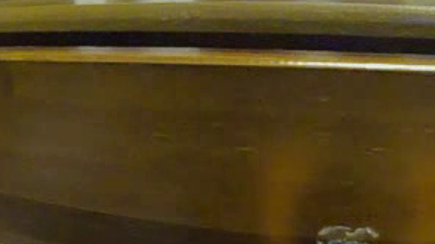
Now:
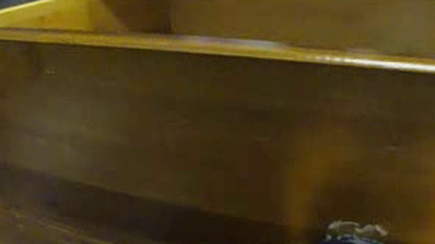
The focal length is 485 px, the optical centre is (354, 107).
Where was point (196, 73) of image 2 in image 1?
moved
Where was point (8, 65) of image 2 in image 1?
moved
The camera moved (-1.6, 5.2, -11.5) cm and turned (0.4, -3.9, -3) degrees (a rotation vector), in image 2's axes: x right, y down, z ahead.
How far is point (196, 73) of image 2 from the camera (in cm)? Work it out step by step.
Match in image 1: it moved, so can't triangulate
Depth by eye ~ 13.2 cm
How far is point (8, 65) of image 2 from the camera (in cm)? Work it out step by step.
Match in image 1: it moved, so can't triangulate
Depth by eye ~ 13.7 cm
